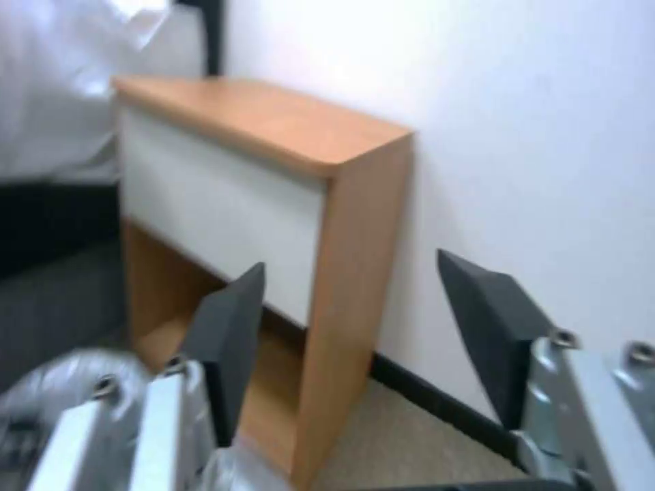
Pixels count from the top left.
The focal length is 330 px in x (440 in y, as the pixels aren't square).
How much distance separates the camera from the point at column 115, row 215? Tell me briefly.
About 0.664 m.
For this image, determine the depth of the point at column 145, row 291. Answer in a sentence.
It's about 0.638 m away.
depth from camera for the point at column 176, row 292
Tell me briefly.
Approximately 0.706 m.
Range to the point at column 574, row 127? Tell me briefly.
Looks like 0.511 m.
What's the spatial distance between the point at column 176, row 292 and the point at column 115, row 215? Tell me briefly.
Close to 0.165 m.
Please verify whether the lens is less than 0.8 m from the point at column 134, row 283.
Yes.
Tell me if the point at column 627, row 135 is beyond 0.3 m from the camera.
Yes.
